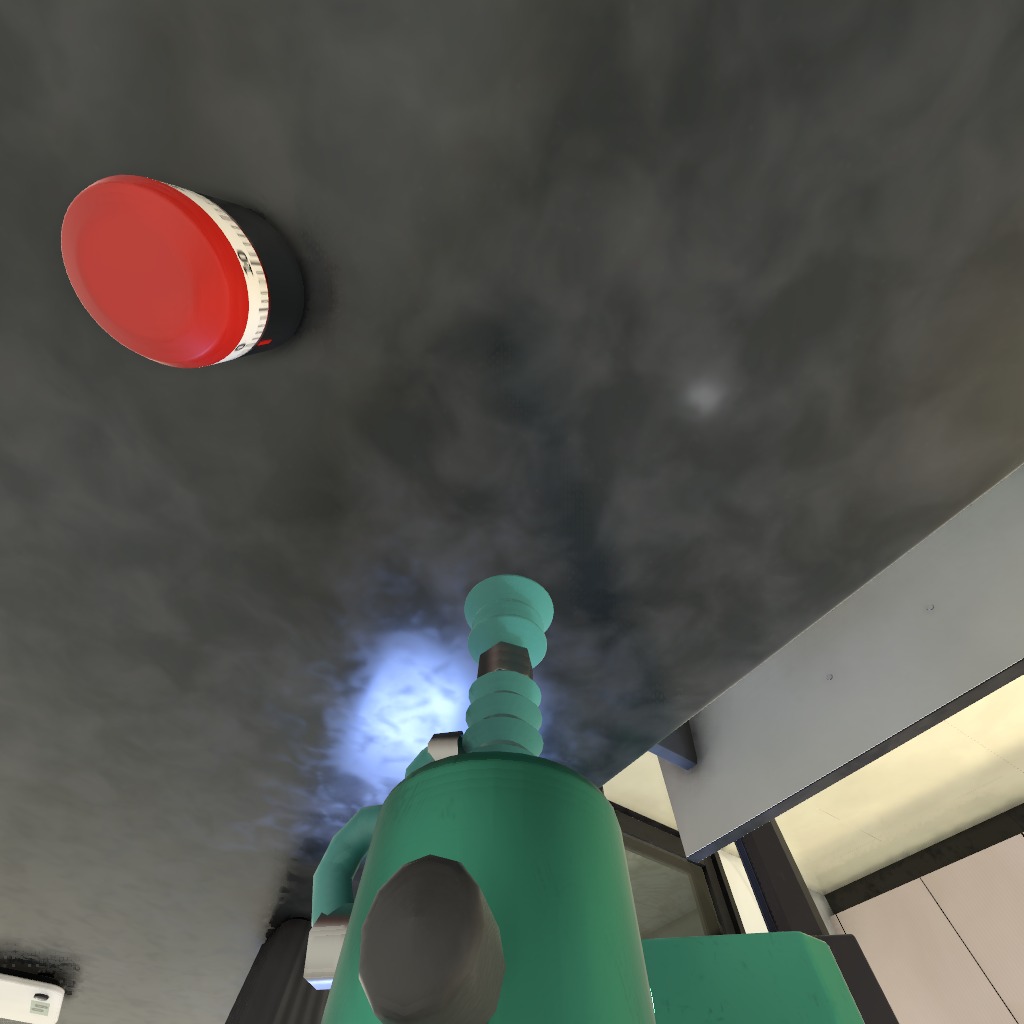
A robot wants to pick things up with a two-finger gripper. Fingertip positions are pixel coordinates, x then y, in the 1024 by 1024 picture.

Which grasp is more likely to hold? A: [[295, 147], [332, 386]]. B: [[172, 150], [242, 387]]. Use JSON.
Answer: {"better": "B", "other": "misses"}

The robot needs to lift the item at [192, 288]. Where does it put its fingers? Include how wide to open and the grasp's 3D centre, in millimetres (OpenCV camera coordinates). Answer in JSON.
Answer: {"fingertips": [[164, 153], [229, 385]], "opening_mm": 83, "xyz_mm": [-127, -94, 177]}

